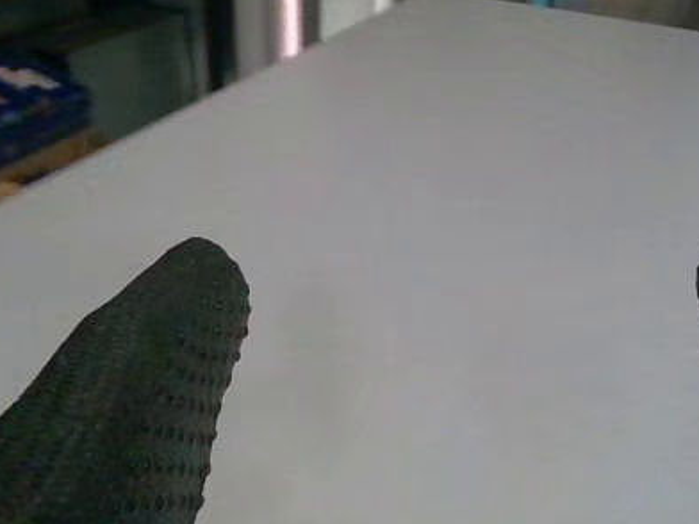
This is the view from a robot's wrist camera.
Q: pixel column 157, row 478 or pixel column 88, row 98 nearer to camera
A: Pixel column 157, row 478.
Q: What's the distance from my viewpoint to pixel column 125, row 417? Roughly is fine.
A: 7 cm.
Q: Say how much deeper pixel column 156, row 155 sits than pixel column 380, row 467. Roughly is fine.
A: 17 cm.
